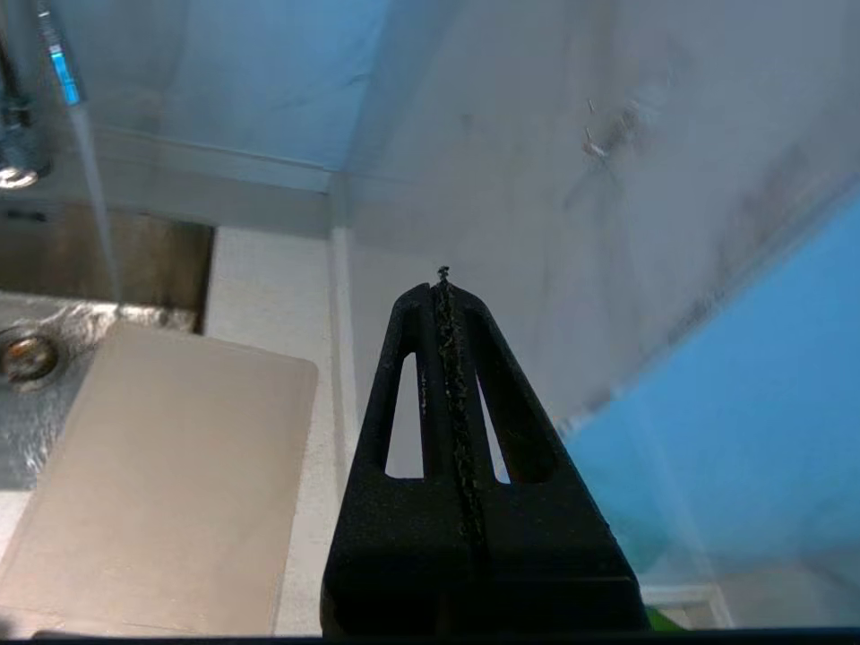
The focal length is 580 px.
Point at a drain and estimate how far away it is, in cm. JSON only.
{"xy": [24, 356], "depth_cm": 84.3}
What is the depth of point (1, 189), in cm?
74.0
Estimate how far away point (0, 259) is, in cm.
83.2
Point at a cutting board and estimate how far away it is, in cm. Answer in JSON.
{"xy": [148, 549], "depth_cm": 52.6}
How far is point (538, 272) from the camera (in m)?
0.355
